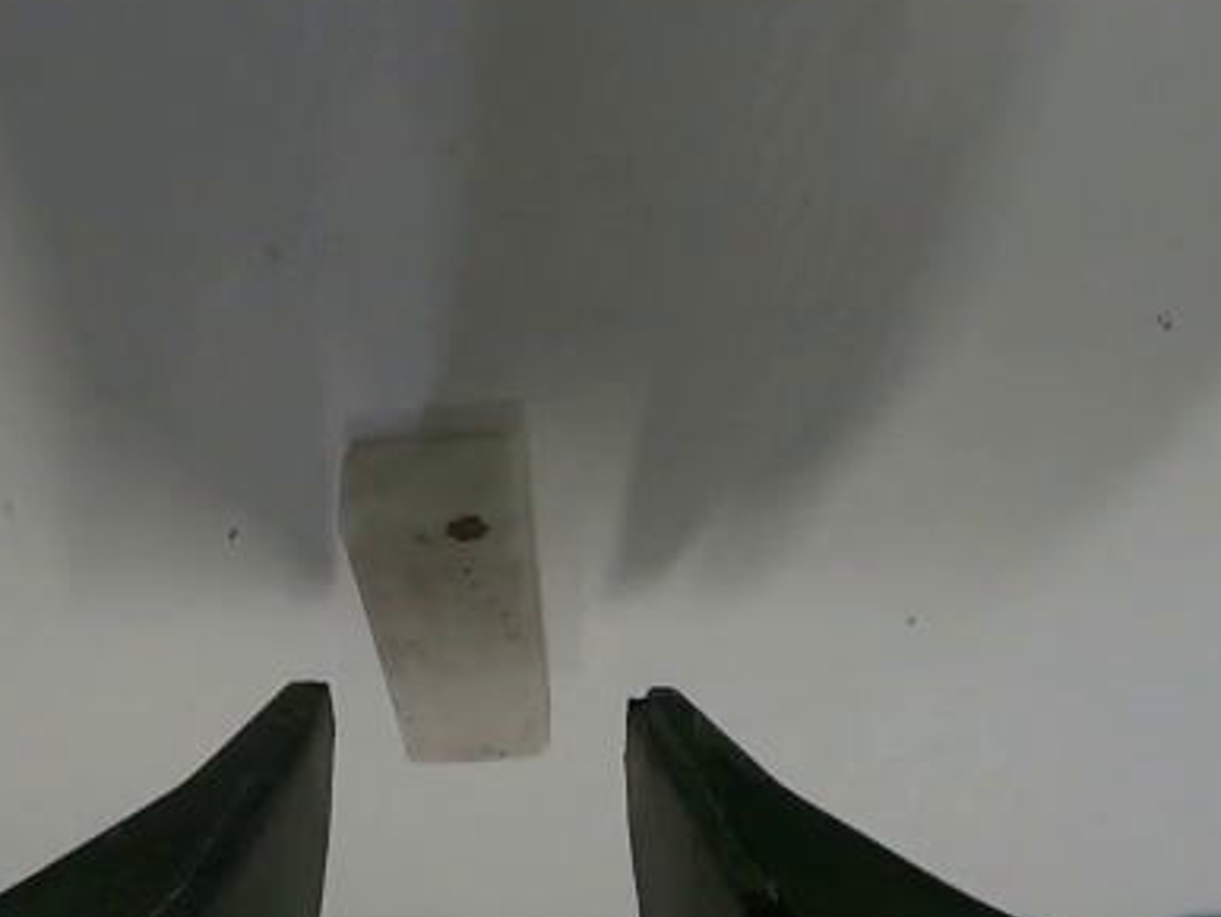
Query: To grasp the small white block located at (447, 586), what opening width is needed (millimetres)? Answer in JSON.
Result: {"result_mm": 21}
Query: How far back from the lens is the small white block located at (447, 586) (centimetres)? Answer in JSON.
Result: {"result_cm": 14.2}
